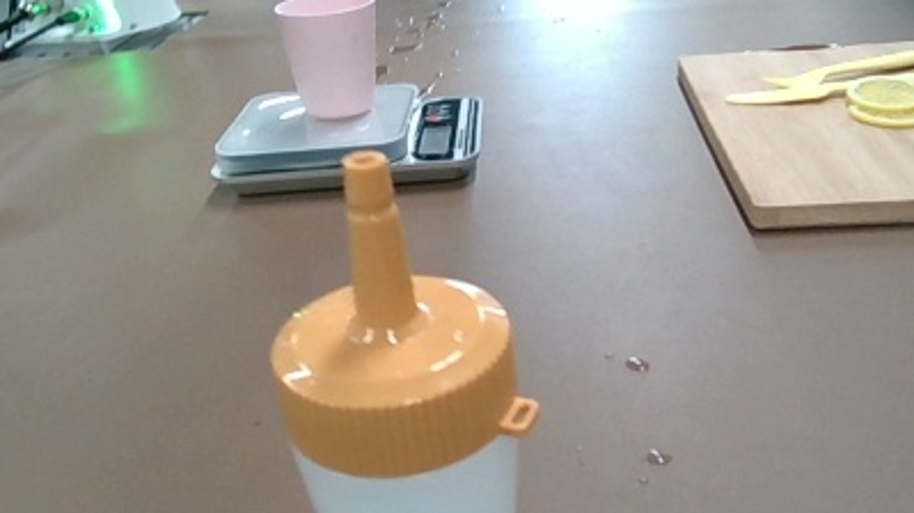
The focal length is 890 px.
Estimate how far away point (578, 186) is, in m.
0.635
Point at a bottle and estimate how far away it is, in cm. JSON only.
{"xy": [395, 367], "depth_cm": 18.0}
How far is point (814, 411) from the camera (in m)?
0.399
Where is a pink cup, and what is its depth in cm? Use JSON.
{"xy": [328, 28], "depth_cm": 64.2}
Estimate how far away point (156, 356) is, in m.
0.493
